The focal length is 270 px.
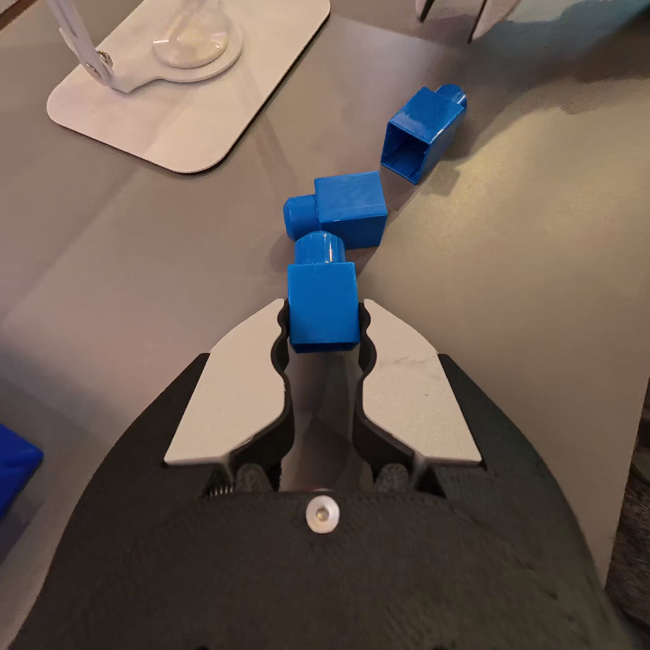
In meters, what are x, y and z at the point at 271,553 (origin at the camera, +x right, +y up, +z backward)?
(-0.009, -0.037, -0.044)

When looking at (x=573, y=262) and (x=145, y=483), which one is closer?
(x=145, y=483)

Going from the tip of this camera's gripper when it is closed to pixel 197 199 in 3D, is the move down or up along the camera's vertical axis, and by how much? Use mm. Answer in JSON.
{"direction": "up", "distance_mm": 79}

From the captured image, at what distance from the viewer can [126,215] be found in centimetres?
19.4

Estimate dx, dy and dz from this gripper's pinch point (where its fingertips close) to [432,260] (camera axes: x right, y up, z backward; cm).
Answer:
(6.9, 3.1, -3.3)

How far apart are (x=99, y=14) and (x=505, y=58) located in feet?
1.214

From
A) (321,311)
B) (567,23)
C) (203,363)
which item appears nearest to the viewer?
(203,363)

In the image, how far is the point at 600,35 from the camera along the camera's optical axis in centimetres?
22.5

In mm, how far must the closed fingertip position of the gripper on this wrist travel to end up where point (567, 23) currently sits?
330

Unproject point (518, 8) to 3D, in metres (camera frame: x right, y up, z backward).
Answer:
(0.169, 0.276, -0.238)

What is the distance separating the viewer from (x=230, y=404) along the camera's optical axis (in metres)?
0.074

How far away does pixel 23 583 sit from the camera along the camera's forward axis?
13.5 centimetres

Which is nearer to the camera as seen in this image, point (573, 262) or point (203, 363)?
point (203, 363)

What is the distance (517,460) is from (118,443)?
92 mm

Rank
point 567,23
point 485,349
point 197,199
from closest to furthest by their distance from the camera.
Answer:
point 485,349 → point 197,199 → point 567,23

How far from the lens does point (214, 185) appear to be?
0.651ft

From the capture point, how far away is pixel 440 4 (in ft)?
0.797

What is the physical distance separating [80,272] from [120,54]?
0.664 feet

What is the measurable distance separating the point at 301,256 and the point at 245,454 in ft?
0.311

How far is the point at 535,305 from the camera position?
0.165m

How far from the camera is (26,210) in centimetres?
19.8

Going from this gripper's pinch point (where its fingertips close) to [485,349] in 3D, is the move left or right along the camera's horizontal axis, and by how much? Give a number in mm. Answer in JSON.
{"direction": "right", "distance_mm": 94}

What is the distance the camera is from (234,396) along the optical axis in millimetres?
77

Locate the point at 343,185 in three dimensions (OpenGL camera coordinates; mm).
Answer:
(11, 80, -156)

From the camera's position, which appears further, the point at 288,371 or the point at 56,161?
the point at 56,161

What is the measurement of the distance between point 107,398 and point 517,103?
0.349m

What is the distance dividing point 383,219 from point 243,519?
14.9 cm
